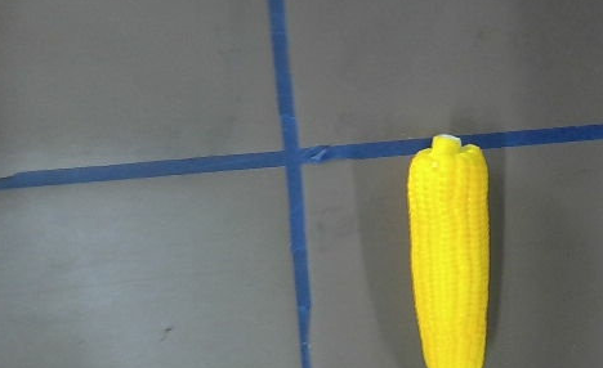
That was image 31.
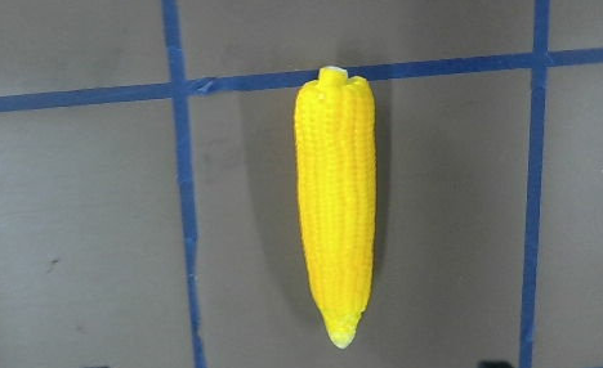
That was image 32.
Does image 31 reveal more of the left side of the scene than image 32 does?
Yes.
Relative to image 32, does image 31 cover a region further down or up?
Up.
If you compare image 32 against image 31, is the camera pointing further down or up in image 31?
Up.
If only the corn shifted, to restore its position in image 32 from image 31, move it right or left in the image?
Left.
